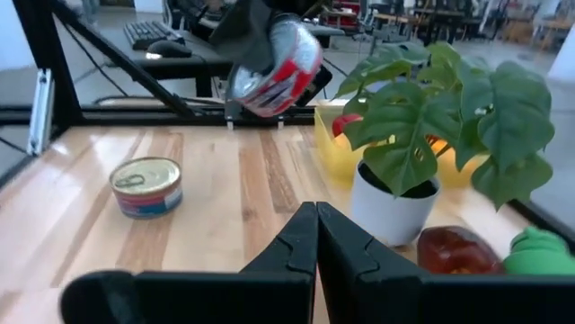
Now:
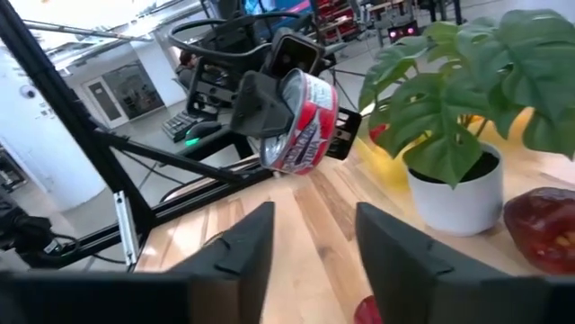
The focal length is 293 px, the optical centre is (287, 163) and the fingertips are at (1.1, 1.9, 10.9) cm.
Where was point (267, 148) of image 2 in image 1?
[239, 77]
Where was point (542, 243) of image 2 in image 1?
[440, 270]
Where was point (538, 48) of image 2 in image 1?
[518, 104]
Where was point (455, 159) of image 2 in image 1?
[408, 172]
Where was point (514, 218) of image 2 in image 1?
[427, 243]
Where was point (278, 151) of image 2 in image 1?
[247, 89]
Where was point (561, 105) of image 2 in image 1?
[510, 161]
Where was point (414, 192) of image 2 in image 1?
[355, 191]
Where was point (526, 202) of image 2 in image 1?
[441, 233]
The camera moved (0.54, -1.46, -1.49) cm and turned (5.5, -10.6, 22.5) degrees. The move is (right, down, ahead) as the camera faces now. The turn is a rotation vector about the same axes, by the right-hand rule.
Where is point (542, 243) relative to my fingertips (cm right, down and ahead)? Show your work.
Same point in image 1: (440, 270)
Lens distortion: small
Corrected for the turn = (440, 270) rotated by (-5.5, 10.6, -22.5) degrees = (566, 229)
Shift in x = 566 − 542 = 24 px
Pixels from centre = 566 − 287 = 279 px
Depth = (focal length × move right − pixels from centre × move ahead) / shift = (293 × 0.54 − 279 × (-1.49)) / 24 = (158.22 − (-415.71)) / 24 = 573.93 / 24 = 23.9 cm
Right of the camera ≈ 21.1 cm
Down from the camera ≈ 6.6 cm
From the fingertips = (right, down, depth) − fingertips = (21.1, 6.6, 23.9) − (1.1, 1.9, 10.9) = (20.0, 4.7, 13.0) cm
Between the fingers? no
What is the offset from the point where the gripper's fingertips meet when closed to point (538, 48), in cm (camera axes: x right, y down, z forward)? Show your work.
Same point in image 1: (518, 104)
Lens distortion: small
Corrected for the turn = (518, 104) rotated by (-5.5, 10.6, -22.5) degrees = (567, 18)
Shift in y = 18 − 48 = -30 px
Pixels from centre = 18 − 163 = -145 px
Depth = (focal length × move down − pixels from centre × move ahead) / shift = (293 × (-1.46) − (-145) × (-1.49)) / (-30) = (-427.78 − 216.05) / (-30) = -643.83 / (-30) = 21.5 cm
Right of the camera ≈ 18.7 cm
Down from the camera ≈ -8.5 cm
From the fingertips = (right, down, depth) − fingertips = (18.7, -8.5, 21.5) − (1.1, 1.9, 10.9) = (17.6, -10.4, 10.6) cm
Between the fingers? no
